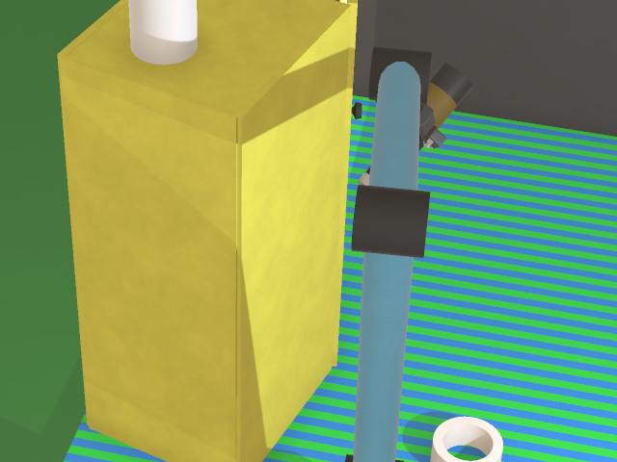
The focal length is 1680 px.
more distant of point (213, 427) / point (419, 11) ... point (419, 11)
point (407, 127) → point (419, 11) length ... 1.1 m
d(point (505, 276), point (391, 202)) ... 1.1 m
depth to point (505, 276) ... 2.9 m
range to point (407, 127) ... 2.1 m
